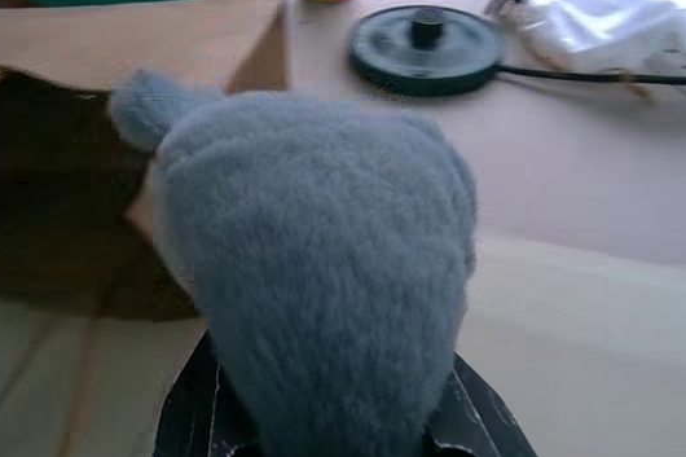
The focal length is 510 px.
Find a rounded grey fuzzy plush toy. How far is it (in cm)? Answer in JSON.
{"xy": [316, 220], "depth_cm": 6.1}
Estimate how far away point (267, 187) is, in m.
0.07
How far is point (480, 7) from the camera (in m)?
0.43
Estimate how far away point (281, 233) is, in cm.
6.0
